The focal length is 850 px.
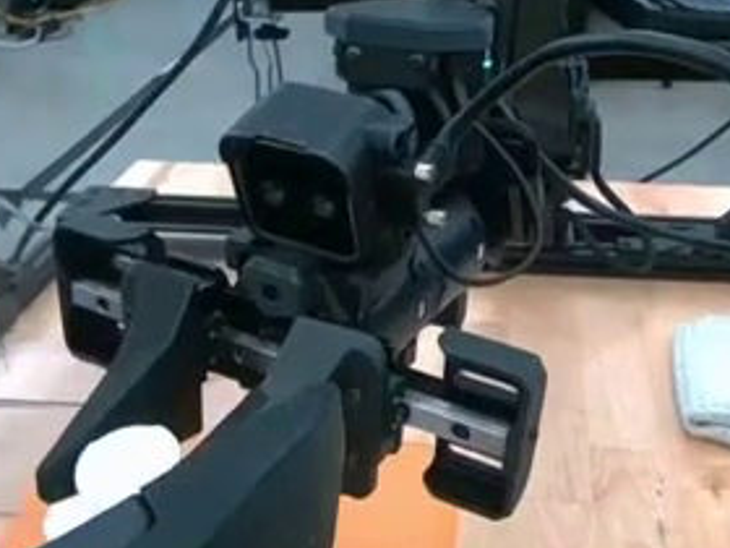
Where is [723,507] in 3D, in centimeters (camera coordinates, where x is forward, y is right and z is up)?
(42.9, 19.0, -12.4)

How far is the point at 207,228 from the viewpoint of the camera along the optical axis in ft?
2.278

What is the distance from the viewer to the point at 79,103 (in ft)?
11.182

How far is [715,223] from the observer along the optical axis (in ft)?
2.089

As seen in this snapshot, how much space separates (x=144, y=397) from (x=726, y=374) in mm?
368

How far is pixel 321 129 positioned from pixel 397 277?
0.058m

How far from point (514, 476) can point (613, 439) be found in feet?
0.824

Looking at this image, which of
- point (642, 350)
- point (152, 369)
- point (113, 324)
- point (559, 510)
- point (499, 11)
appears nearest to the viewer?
point (152, 369)

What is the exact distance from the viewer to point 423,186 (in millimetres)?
270

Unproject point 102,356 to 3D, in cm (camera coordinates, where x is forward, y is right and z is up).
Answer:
(32.4, -9.5, -3.0)

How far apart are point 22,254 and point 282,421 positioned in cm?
59.6

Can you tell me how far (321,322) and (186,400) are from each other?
0.179ft

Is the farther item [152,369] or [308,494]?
[152,369]

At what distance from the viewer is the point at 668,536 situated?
0.416 metres

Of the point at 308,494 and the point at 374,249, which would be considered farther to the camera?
the point at 374,249

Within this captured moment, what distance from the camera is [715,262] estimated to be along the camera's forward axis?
2.016 feet

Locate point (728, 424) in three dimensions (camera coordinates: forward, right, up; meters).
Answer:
(0.462, 0.208, -0.086)

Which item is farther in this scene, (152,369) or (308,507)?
(152,369)

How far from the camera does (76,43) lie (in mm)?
4094

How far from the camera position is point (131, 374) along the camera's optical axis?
0.253 meters

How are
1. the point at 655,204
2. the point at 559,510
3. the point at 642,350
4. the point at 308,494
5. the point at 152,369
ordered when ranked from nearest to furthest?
the point at 308,494 < the point at 152,369 < the point at 559,510 < the point at 642,350 < the point at 655,204

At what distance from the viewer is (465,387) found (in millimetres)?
254

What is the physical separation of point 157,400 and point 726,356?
0.377 m
